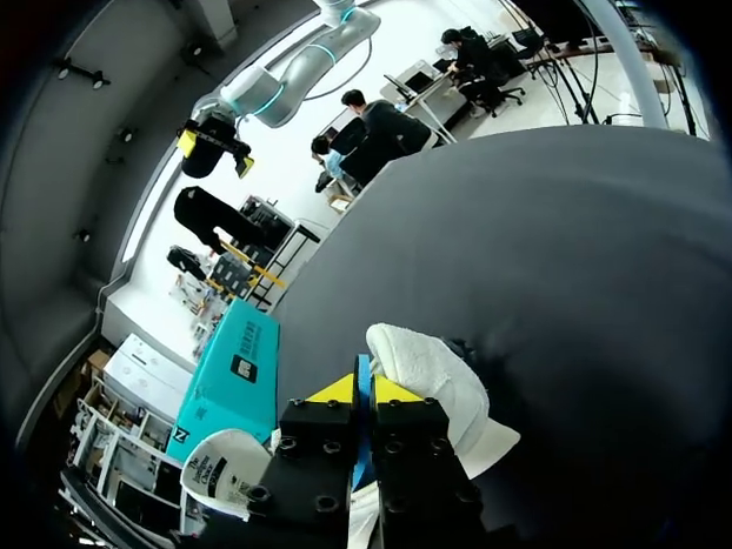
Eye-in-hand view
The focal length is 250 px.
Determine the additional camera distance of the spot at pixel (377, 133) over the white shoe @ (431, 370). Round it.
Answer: 145cm
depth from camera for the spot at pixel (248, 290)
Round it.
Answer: 264cm
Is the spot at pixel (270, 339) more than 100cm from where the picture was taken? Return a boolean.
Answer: false
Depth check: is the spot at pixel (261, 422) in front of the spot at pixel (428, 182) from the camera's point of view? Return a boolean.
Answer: true
